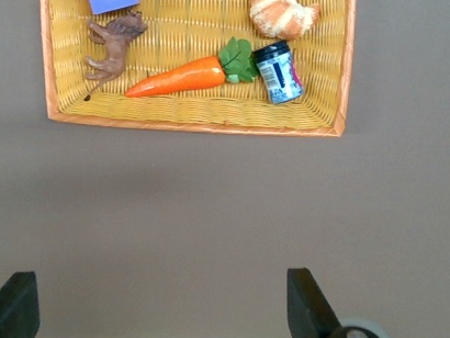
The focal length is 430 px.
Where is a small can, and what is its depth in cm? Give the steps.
Position in the image: (278, 72)
Opposite edges: (268, 45), (290, 100)
Apparent size = √((290 - 268)² + (100 - 45)²) = 59 px
Real size ≈ 7.8 cm
Distance = focal length × real size / apparent size = 430 × 7.8 / 59 = 56.8 cm
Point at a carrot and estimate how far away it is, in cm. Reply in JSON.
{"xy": [180, 79], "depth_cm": 58.4}
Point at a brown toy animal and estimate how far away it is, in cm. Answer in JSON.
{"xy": [114, 46], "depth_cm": 58.0}
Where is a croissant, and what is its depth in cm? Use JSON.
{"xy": [280, 4], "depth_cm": 54.7}
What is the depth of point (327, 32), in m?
0.566
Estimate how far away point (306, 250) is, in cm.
63.8
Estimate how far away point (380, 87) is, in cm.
59.9
